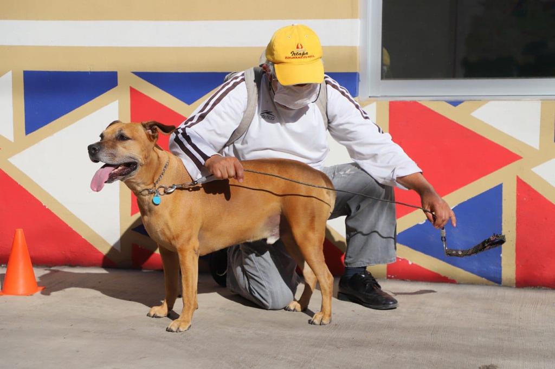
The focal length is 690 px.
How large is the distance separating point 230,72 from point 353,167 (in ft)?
3.56

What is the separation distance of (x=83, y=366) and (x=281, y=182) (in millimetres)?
1317

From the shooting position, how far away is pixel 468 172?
4.31 meters

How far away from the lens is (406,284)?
4395 millimetres

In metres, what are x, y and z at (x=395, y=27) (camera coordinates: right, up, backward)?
(0.77, 1.02, -4.46)

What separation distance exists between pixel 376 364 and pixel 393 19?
238 centimetres

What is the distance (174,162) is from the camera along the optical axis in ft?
11.5

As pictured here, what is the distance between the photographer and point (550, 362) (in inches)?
119

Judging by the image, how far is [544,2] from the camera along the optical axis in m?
4.28

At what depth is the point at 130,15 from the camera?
454 cm

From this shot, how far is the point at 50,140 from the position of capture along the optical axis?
4695 mm

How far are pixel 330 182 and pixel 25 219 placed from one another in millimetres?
2297

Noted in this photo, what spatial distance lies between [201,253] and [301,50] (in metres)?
1.17

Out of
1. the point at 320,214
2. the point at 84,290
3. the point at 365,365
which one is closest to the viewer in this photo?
the point at 365,365

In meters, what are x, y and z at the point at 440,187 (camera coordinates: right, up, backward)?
(1.04, -0.02, -4.35)

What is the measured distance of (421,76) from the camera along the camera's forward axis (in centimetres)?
447

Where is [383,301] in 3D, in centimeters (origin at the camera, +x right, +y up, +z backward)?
(59, -65, -383)

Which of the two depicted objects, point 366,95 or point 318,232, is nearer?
point 318,232

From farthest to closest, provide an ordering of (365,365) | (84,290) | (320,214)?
(84,290)
(320,214)
(365,365)

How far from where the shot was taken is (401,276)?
448 cm

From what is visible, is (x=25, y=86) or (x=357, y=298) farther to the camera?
(x=25, y=86)

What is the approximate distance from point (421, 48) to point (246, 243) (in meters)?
1.72

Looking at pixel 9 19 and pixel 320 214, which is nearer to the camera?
pixel 320 214
